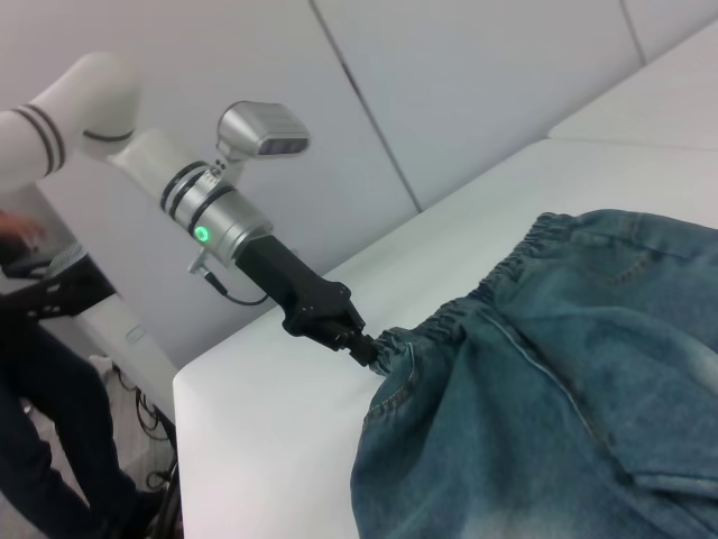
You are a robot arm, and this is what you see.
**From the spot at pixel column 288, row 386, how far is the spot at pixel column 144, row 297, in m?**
0.300 metres

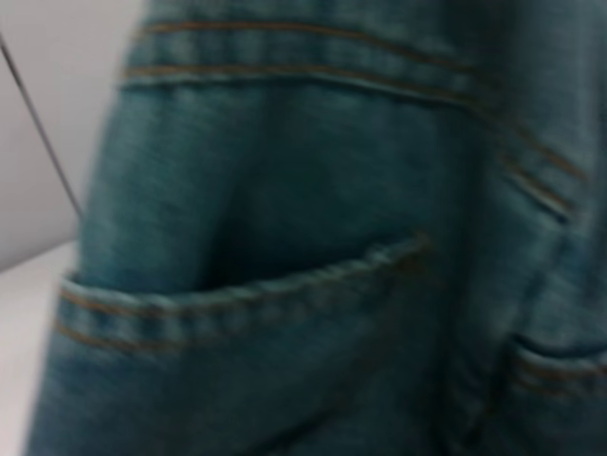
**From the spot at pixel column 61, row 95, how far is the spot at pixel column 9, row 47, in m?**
0.069 metres

